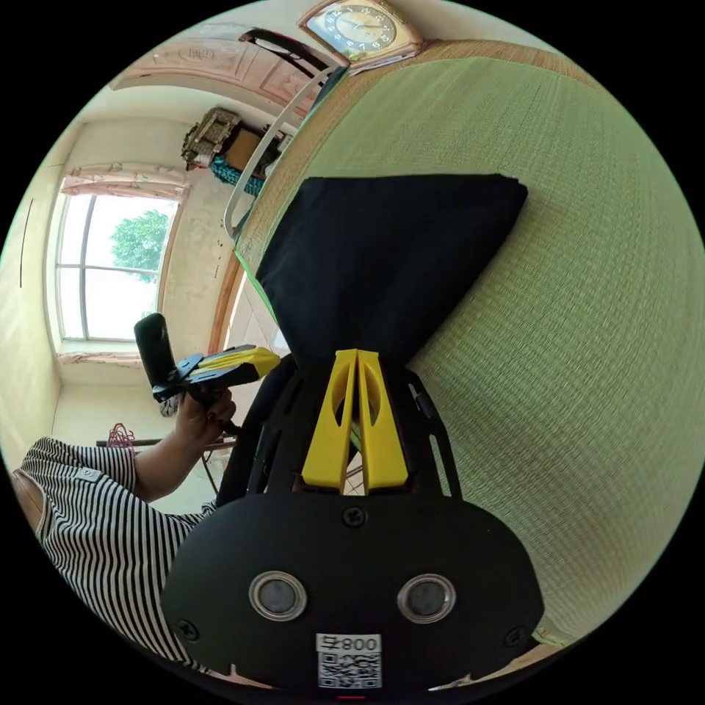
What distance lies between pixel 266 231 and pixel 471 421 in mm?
589

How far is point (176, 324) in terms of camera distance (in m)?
2.39

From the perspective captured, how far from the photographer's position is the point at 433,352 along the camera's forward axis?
0.623ft

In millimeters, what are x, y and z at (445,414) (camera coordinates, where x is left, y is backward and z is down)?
(-83, -178, 52)

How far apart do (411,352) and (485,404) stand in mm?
84

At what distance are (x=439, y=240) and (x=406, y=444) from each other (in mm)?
180

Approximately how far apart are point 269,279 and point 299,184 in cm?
26.3

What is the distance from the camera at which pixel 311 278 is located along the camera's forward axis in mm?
257

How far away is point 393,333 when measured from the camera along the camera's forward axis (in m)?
0.19

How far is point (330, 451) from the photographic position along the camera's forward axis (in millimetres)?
67

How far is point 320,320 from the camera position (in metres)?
0.24

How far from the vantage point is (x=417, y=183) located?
176 millimetres

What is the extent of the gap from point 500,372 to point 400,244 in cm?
15.1

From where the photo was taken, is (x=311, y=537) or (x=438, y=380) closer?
(x=311, y=537)

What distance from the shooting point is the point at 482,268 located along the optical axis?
0.516 feet

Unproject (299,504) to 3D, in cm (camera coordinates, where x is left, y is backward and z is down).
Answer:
(1.5, -4.6, 3.9)

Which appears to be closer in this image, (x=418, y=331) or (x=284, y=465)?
(x=284, y=465)

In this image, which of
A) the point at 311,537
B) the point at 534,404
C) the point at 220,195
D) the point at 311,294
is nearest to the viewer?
the point at 311,537

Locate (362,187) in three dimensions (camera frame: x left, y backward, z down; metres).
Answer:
(-0.008, -0.221, -0.228)

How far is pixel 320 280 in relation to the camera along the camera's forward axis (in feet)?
0.81

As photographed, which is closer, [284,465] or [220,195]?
[284,465]

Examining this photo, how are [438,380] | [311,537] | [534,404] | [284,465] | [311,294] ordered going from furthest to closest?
1. [311,294]
2. [438,380]
3. [534,404]
4. [284,465]
5. [311,537]

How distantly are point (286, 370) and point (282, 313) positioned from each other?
0.09 metres
